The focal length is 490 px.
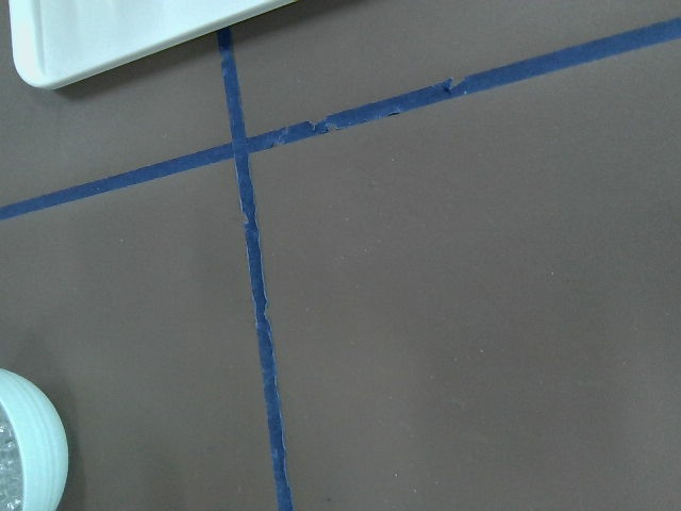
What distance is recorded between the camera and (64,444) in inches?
12.88

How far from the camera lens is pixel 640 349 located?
0.234 metres

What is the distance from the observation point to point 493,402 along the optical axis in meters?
0.254

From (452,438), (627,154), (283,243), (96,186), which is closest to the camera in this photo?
(627,154)

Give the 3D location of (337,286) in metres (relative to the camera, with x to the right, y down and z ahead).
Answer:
(-0.002, 0.019, 0.285)

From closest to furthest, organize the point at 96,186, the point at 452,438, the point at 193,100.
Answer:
the point at 452,438 < the point at 193,100 < the point at 96,186

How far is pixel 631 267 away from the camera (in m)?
0.236

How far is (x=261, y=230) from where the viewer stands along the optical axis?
0.302 m

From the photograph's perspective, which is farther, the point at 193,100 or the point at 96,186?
the point at 96,186

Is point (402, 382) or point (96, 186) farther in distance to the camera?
point (96, 186)

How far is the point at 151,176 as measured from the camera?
0.331 meters

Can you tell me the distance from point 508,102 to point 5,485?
40.0 cm

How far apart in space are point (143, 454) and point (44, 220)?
18.4 centimetres

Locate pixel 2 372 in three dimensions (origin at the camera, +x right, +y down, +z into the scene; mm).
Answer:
(-223, 78, 322)

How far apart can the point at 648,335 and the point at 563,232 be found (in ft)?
0.203

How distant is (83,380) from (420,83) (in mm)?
298

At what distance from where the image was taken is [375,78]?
282 millimetres

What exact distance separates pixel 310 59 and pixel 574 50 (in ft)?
0.477

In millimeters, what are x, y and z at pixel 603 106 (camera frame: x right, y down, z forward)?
(129, -73, 243)

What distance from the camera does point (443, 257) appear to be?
0.266 m

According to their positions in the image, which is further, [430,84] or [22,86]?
[22,86]

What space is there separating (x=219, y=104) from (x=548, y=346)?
24.1cm

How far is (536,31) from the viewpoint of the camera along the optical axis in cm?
25.5
